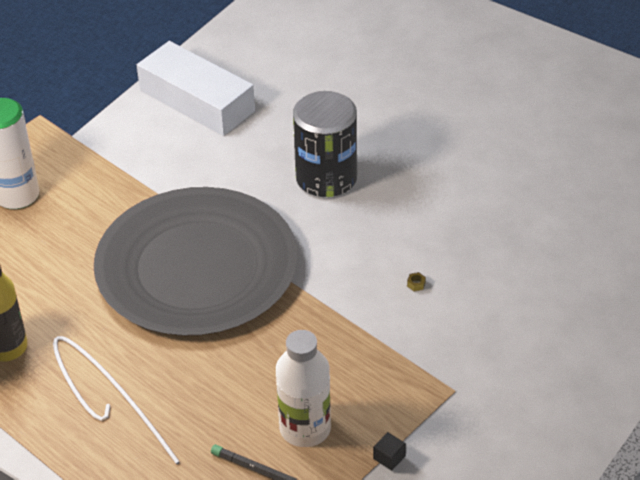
the can seen at (325, 143) camera range	5.7 ft
depth excess of the point at (562, 22) over the nut seen at (416, 278)	4.5 ft
d(the nut seen at (416, 278), the can seen at (325, 143))	0.6 ft
spatial distance the cube seen at (389, 451) to the point at (11, 65)	5.7 ft
